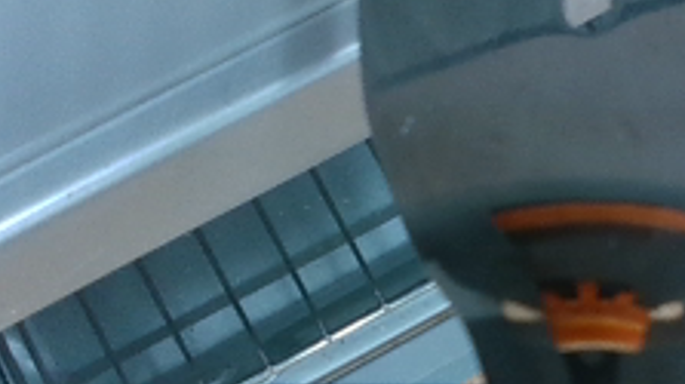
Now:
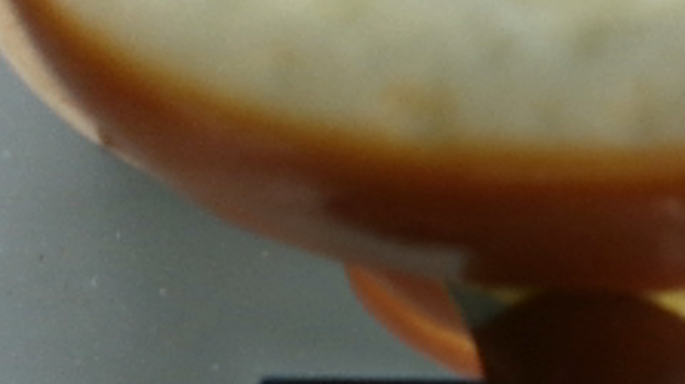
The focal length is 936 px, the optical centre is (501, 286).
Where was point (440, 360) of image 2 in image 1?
out of view
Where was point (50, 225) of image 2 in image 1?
out of view
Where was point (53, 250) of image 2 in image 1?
out of view
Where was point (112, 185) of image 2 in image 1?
out of view
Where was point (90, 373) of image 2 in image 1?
out of view
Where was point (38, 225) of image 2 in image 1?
out of view
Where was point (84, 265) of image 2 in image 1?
out of view
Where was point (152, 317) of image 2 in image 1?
out of view
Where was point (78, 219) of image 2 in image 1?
out of view
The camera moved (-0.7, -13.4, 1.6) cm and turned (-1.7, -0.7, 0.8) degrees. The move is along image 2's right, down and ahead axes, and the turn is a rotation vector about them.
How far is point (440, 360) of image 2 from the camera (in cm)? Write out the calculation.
Same point in image 1: out of view, so can't triangulate
Depth ≈ 13.9 cm
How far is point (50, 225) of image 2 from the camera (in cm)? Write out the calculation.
Same point in image 1: out of view, so can't triangulate
Depth ≈ 14.3 cm
